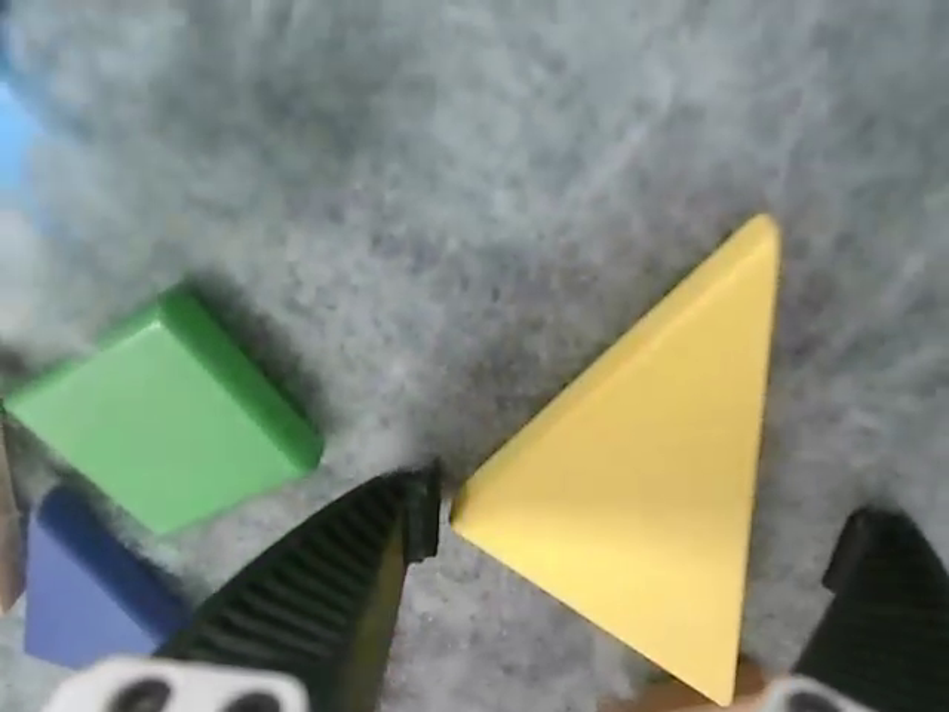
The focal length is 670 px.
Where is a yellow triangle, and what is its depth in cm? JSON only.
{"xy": [653, 475], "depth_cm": 10.9}
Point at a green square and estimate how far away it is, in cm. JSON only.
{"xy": [156, 417], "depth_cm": 10.8}
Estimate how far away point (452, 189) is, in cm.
8.9
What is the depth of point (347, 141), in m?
0.088
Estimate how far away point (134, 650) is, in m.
0.139
